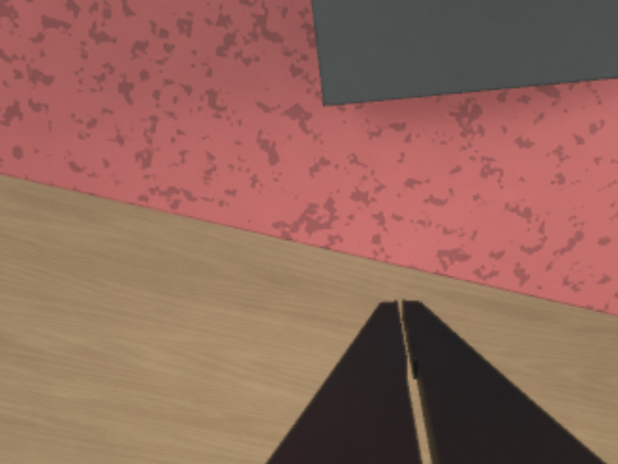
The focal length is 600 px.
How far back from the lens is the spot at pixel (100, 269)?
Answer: Roughly 116.8 centimetres.
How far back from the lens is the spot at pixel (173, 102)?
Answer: Roughly 22.9 centimetres.
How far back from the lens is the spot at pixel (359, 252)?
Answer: Roughly 25.2 centimetres.
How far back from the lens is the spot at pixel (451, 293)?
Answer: Roughly 114.4 centimetres.
